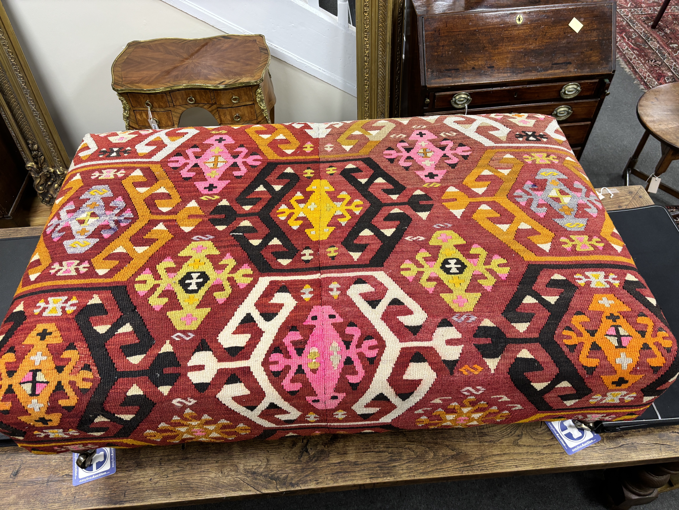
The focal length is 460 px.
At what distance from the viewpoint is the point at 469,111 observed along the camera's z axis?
2.10 metres

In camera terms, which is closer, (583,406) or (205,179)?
(583,406)

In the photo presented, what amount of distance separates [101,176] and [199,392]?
2.57ft

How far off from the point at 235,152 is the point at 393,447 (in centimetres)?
102

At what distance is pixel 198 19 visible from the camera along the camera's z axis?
7.68ft

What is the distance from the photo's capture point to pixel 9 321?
112 centimetres

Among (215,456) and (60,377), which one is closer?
(60,377)

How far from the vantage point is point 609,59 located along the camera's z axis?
1980 millimetres

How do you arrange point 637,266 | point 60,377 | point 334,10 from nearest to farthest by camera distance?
point 60,377
point 637,266
point 334,10

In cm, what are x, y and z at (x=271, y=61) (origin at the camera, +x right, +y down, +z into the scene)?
(-37, -105, 251)

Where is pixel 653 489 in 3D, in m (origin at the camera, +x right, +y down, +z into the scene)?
(0.99, 0.74, 1.45)

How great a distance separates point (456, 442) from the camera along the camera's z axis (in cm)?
131

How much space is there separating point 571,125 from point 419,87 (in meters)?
0.78

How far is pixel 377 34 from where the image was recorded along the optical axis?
229cm

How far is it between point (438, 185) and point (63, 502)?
1.36m

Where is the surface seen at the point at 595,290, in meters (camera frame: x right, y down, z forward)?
(0.63, 0.09, 1.13)

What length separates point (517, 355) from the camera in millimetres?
1060

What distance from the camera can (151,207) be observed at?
4.38ft

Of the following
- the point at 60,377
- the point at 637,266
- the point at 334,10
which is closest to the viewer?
the point at 60,377

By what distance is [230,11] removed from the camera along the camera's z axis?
232 centimetres

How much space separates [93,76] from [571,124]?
8.08 ft

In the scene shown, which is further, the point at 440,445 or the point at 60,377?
the point at 440,445

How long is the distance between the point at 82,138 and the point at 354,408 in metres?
2.54
